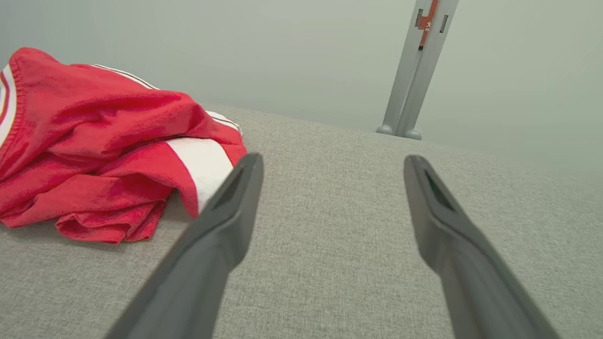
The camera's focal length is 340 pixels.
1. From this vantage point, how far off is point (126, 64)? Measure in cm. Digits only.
76.2
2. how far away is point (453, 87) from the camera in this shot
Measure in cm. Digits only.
71.8
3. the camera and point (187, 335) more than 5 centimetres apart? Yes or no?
yes
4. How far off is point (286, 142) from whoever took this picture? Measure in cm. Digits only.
40.3
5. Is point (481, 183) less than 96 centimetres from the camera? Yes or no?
yes
